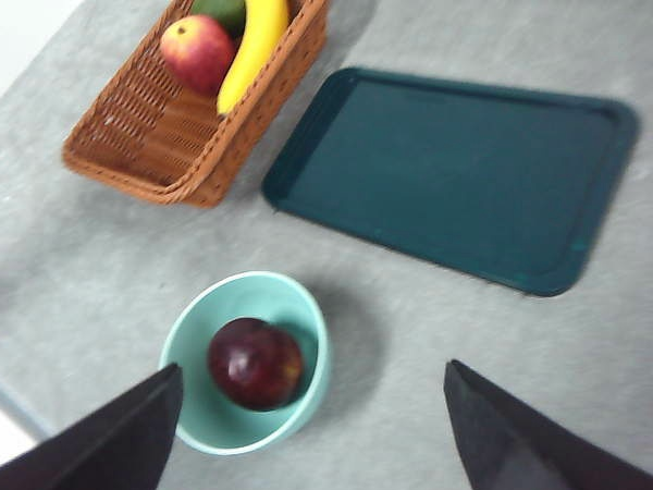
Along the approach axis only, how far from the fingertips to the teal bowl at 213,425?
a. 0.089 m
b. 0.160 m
b
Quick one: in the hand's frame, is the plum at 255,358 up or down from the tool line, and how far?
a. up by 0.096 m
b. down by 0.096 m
b
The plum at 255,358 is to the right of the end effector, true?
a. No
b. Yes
a
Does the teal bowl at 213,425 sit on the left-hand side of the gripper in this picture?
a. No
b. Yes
b
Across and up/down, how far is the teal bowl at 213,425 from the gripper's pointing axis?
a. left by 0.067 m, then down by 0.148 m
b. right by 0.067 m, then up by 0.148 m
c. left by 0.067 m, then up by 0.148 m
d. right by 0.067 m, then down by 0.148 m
a
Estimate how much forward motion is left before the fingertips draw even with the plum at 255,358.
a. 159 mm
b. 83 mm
a
